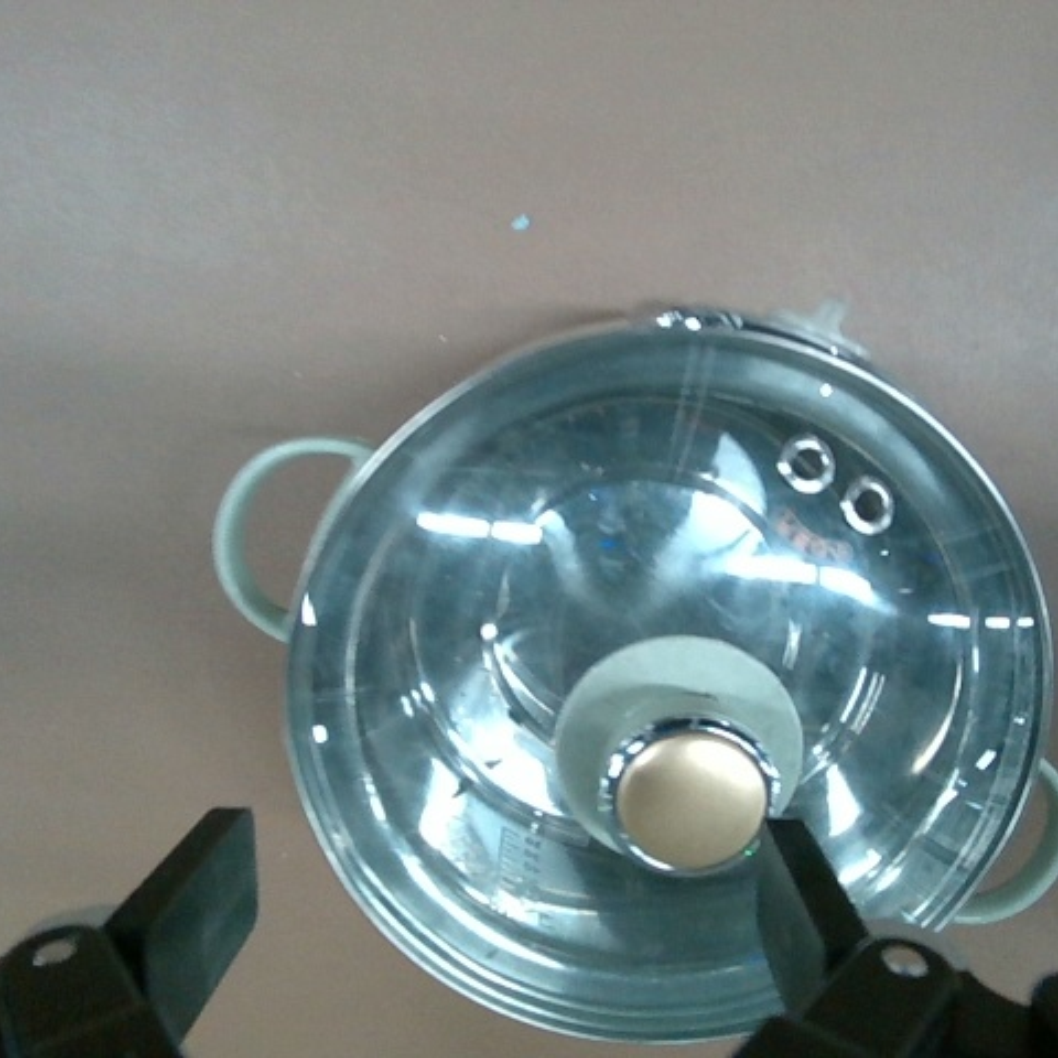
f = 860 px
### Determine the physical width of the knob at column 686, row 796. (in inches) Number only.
1.5

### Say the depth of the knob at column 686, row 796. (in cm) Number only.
21.0

